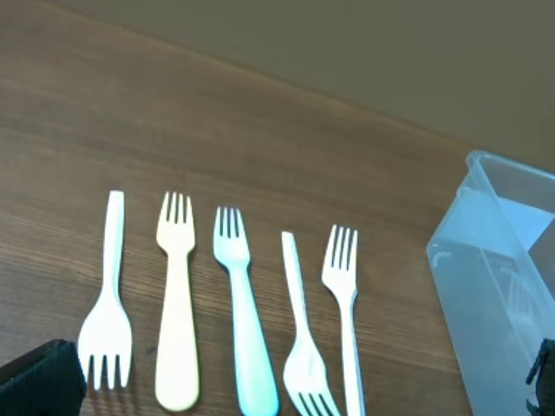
less depth (the spot at [198, 186] vs the spot at [210, 102]) ... The spot at [198, 186].
the spot at [276, 288] vs the spot at [160, 31] closest ... The spot at [276, 288].
distance from camera to the spot at [229, 270] ... 329mm.
